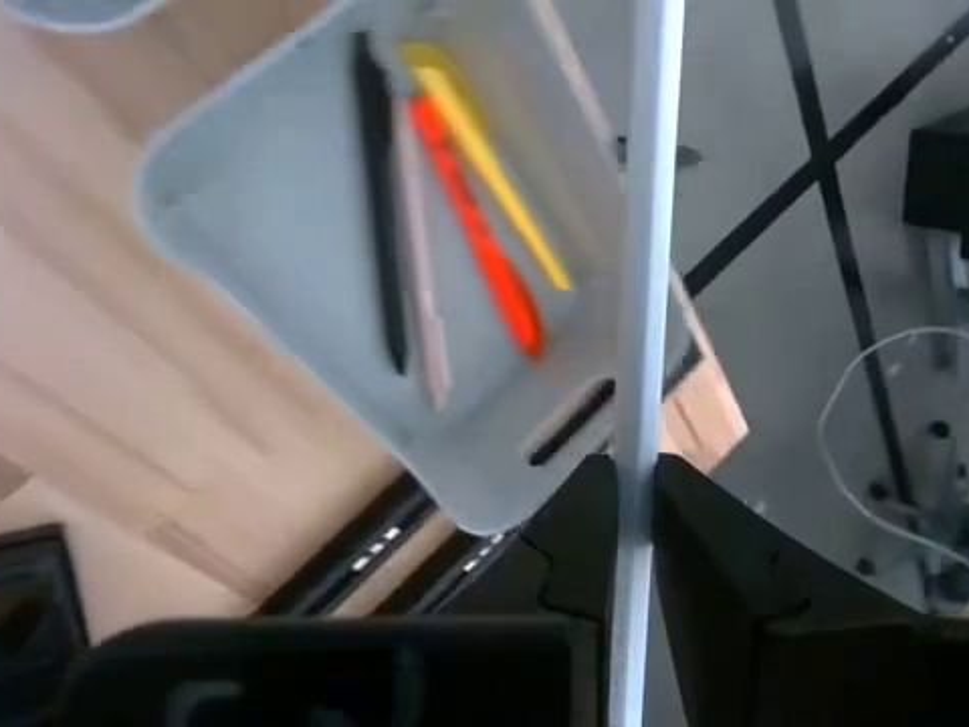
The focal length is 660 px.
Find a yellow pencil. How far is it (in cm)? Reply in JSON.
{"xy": [435, 71], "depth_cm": 26.7}
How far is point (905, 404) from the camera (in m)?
2.357
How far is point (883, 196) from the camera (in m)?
1.864
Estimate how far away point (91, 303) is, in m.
0.241
